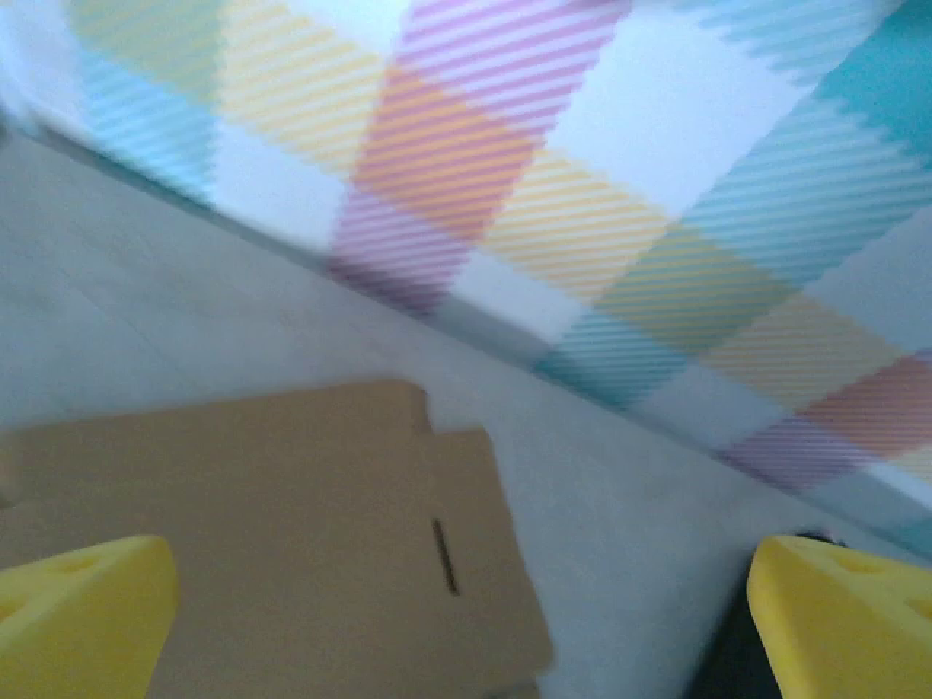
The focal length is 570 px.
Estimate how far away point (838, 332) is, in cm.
34.9
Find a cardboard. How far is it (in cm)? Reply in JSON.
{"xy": [50, 459], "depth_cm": 27.0}
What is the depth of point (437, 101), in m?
0.30
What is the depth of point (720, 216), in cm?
30.8
